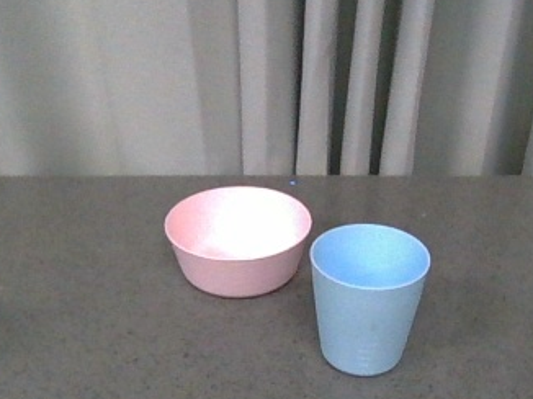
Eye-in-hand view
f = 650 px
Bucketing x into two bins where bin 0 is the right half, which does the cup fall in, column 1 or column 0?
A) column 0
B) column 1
A
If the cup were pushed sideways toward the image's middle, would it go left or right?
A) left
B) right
A
